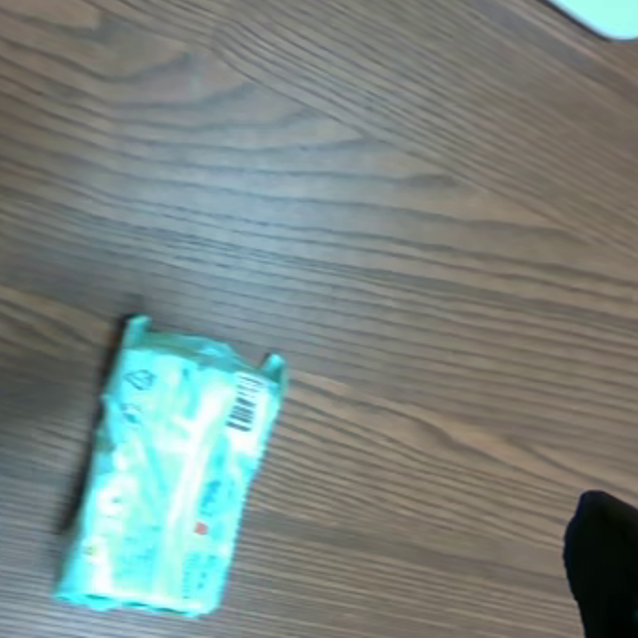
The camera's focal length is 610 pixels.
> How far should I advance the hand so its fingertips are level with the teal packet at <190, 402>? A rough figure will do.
Around 15 cm forward.
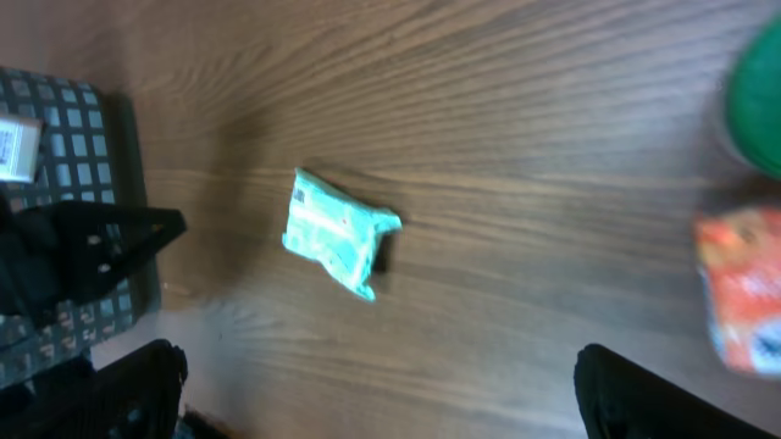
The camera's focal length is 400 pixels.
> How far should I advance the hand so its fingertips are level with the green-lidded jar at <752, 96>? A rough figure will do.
Around 6 cm forward.
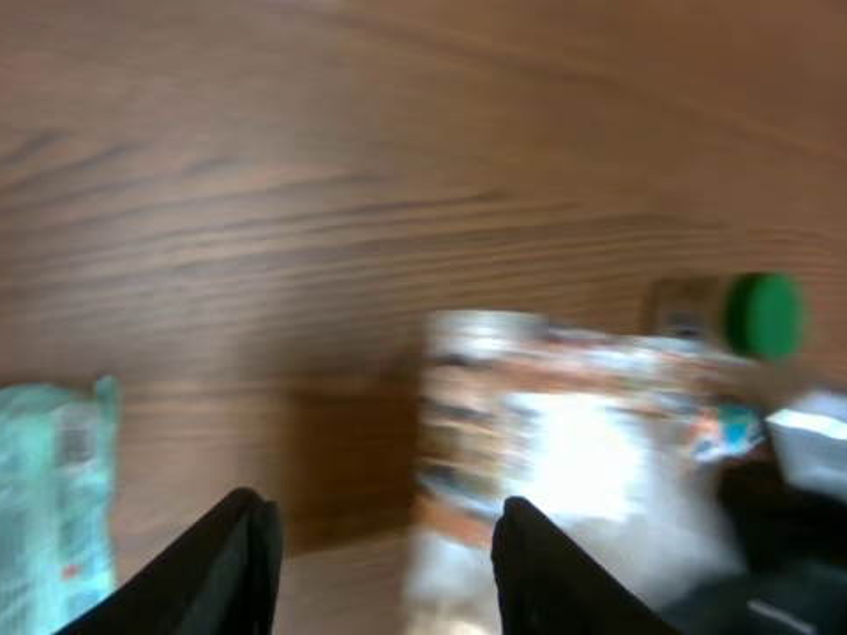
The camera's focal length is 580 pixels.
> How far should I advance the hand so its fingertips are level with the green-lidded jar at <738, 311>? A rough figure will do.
Around 29 cm forward.
